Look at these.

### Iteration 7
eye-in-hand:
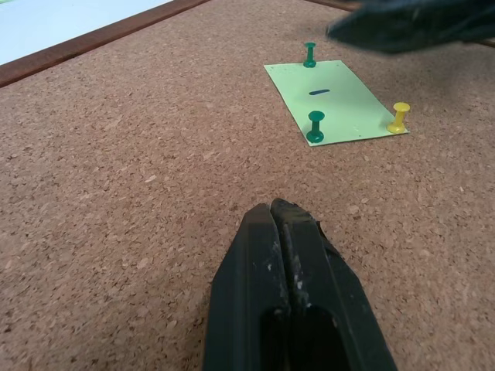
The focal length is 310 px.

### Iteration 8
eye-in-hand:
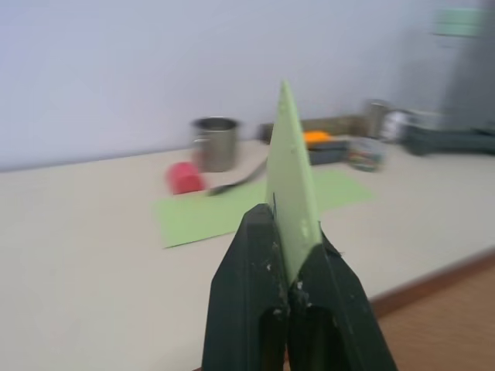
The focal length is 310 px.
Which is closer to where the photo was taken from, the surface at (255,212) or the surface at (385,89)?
surface at (255,212)

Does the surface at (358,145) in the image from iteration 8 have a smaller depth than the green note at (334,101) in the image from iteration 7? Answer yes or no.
no

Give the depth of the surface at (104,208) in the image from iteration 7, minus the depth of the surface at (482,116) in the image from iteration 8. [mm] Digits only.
-733

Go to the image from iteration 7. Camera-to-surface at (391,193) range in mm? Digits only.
118

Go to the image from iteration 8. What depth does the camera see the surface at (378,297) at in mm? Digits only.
285

